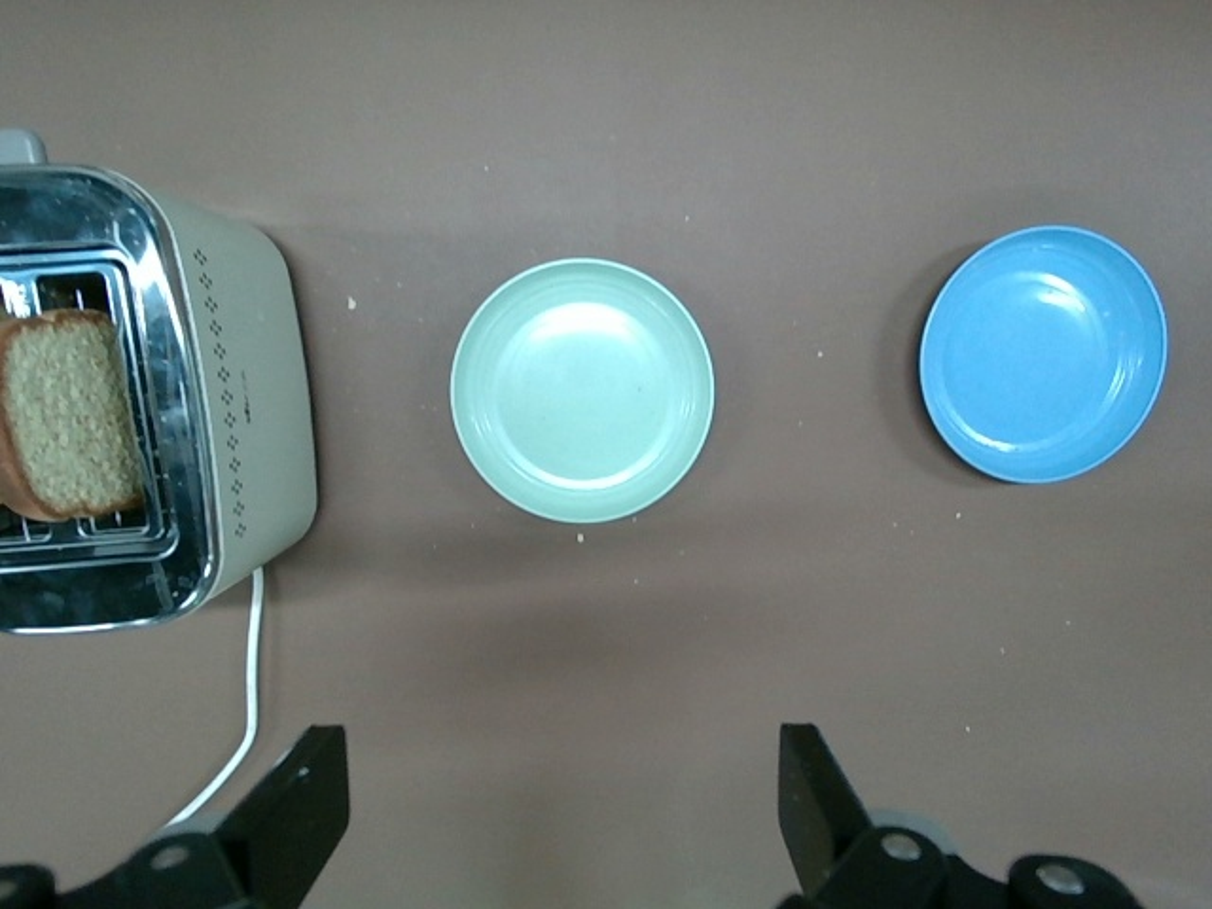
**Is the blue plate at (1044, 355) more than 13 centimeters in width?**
Yep

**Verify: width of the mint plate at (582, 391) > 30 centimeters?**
Nope

